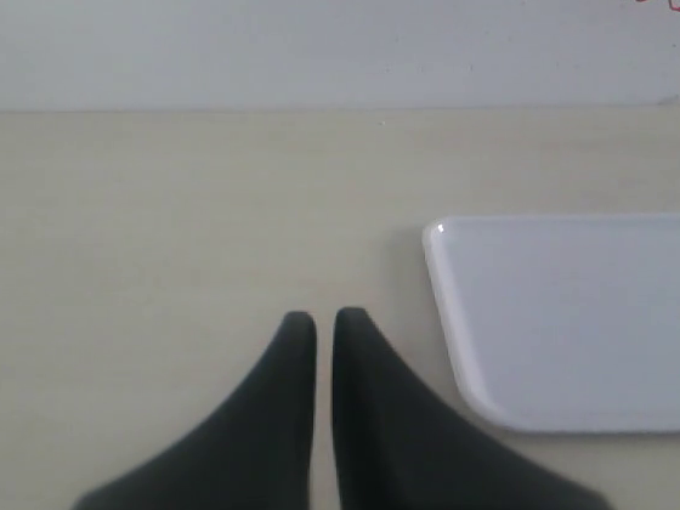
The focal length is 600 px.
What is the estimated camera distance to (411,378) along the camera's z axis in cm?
9.1

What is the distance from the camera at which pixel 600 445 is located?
12.61 inches

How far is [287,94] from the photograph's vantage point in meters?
0.66

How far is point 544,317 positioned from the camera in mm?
395

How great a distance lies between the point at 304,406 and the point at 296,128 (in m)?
0.58

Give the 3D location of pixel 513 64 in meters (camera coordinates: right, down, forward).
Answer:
(0.185, -0.204, 0.638)

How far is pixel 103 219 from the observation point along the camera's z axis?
495 millimetres

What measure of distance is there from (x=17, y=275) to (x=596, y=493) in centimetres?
39.6

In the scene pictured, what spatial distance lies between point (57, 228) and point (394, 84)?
373 mm

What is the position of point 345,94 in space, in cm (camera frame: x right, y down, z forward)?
(0.6, -17.9, 65.7)

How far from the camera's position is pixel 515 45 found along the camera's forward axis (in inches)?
24.60

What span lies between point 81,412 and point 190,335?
7.6 cm

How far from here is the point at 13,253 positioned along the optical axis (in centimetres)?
45.7

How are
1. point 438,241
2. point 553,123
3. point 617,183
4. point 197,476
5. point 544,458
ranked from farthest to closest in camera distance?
point 553,123
point 617,183
point 438,241
point 544,458
point 197,476

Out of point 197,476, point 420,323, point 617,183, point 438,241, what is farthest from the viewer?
point 617,183

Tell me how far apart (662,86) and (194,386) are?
1.928ft

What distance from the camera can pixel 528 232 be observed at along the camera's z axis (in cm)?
46.9

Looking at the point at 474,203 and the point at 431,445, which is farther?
the point at 474,203

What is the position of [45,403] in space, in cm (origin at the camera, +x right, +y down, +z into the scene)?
(-16.6, 8.4, 34.1)

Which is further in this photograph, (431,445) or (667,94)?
(667,94)

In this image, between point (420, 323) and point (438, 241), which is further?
point (438, 241)

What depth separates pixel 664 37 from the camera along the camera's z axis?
2.036 ft

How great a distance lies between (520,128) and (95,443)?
0.50m
